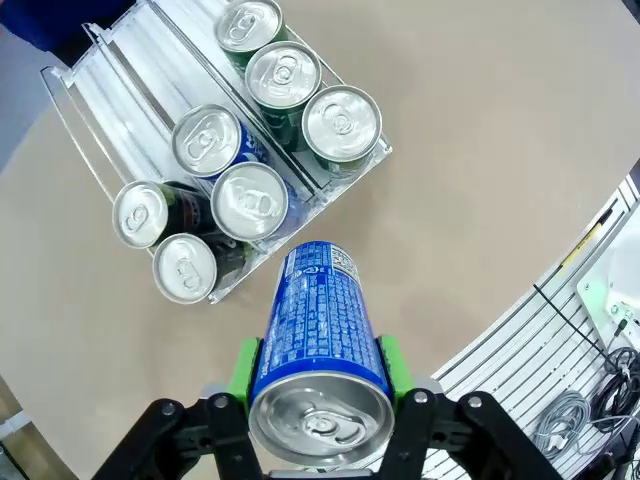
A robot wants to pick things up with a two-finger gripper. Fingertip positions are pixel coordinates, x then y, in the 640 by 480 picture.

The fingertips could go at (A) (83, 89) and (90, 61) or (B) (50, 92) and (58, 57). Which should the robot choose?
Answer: B

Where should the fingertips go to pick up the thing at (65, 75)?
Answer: [[51, 88], [57, 61]]

